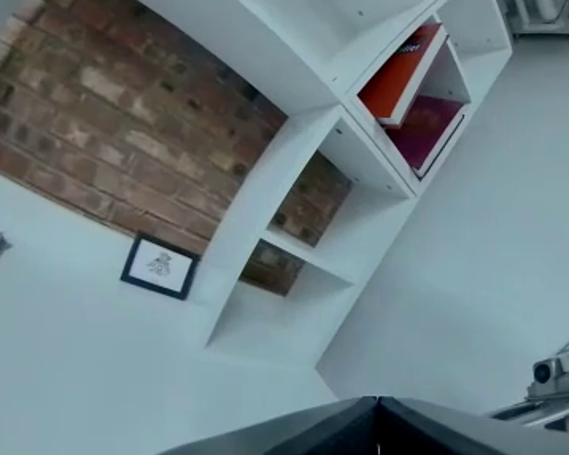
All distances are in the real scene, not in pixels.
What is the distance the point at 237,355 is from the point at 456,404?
648mm

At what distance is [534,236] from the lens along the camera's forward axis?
0.490 m

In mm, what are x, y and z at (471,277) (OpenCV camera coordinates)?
(594, 143, 607)

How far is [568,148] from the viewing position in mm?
484

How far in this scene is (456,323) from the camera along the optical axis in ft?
1.897

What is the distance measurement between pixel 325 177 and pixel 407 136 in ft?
0.979

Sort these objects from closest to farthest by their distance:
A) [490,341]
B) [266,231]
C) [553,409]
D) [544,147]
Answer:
[553,409] → [266,231] → [490,341] → [544,147]

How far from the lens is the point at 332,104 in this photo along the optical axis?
42.2cm

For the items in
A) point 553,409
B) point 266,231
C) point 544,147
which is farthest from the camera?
point 544,147

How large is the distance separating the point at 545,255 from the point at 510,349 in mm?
321

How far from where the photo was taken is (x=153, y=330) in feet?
1.413

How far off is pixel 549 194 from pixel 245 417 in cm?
104.2

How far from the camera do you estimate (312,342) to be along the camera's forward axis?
0.566 metres

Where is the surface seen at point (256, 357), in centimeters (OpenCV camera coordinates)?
(-7.3, 27.0, 48.6)

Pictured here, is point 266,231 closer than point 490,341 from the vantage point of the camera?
Yes

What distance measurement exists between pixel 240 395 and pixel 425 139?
2.144 ft

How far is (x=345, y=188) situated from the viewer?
81.5 centimetres

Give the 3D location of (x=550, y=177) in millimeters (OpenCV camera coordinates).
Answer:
(867, -241, 510)

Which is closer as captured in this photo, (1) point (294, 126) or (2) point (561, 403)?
(2) point (561, 403)

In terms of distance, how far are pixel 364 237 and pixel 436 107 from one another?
385mm

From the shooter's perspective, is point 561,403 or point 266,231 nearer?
point 561,403

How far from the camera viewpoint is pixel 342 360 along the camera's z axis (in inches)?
33.88

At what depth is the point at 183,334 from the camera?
1.508ft
